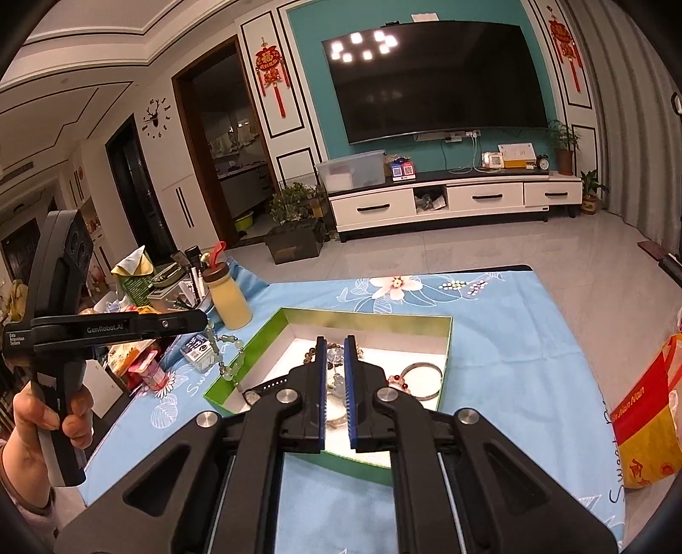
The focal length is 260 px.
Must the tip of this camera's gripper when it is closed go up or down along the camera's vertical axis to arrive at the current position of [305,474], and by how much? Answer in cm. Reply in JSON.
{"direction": "down", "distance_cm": 18.9}

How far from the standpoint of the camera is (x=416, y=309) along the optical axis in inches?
17.83

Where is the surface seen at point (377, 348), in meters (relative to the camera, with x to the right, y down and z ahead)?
(0.061, 0.108, 0.388)

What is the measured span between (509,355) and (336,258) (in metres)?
1.560

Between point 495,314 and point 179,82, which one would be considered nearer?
point 495,314

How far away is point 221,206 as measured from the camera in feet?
8.692

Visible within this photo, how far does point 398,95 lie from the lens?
1559mm

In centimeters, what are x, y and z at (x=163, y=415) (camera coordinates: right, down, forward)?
(-30.7, 24.5, 34.1)

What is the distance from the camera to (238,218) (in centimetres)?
313.2

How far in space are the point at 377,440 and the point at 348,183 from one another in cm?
186.1

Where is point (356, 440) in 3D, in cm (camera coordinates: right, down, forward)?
(0.6, 4.7, 6.5)

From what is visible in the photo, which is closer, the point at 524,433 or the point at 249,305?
the point at 524,433

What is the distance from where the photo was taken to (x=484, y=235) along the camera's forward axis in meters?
1.578

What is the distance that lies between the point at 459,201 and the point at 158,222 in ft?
12.263

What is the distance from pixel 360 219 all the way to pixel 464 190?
2.572 feet

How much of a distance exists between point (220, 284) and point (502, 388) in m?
0.525

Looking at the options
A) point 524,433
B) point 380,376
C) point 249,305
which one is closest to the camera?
point 380,376

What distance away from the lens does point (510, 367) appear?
0.933 feet

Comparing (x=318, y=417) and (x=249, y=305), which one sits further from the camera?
(x=249, y=305)

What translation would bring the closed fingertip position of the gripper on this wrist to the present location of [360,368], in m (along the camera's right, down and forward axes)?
(0.008, -0.002, -0.034)

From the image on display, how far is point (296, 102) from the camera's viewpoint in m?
1.761

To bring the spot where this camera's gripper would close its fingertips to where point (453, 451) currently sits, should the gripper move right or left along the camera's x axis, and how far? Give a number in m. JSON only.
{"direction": "right", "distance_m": 0.033}

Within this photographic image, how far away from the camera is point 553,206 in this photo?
5.086 ft

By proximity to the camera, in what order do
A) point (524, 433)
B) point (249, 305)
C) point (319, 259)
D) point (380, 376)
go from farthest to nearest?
point (319, 259) → point (249, 305) → point (524, 433) → point (380, 376)

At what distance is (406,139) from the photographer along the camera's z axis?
1780mm

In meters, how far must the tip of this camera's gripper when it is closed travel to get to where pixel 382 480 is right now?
0.178

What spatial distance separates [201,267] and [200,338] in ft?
0.613
